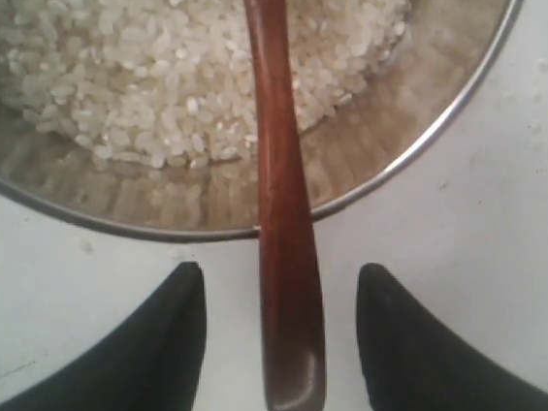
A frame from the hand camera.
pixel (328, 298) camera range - 0.202 meters.
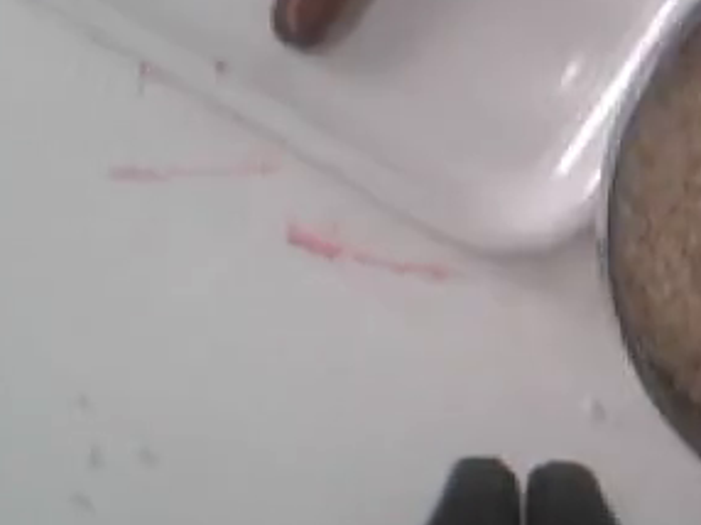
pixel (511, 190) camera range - 0.296 meters.
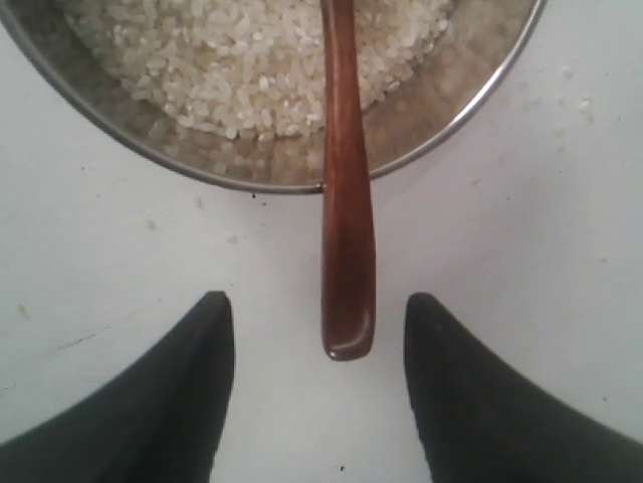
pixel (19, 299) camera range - 0.185 meters.
